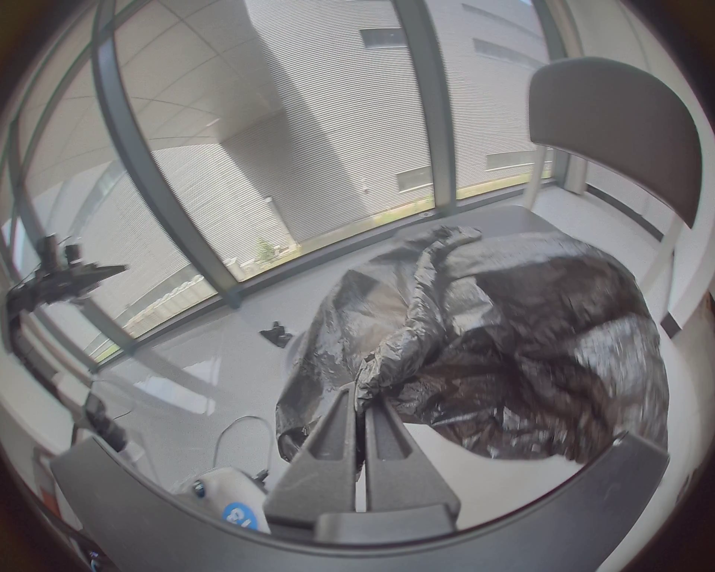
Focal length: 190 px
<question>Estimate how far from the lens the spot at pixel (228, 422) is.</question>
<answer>Around 60.0 centimetres.</answer>
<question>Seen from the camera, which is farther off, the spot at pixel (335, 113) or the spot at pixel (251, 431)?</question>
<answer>That's the spot at pixel (335, 113).</answer>
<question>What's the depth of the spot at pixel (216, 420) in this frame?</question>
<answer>It's roughly 60.6 centimetres from the lens.</answer>
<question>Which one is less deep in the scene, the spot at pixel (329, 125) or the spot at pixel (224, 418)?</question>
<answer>The spot at pixel (224, 418) is in front.</answer>
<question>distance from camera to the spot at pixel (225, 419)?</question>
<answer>Estimated at 60.9 centimetres.</answer>
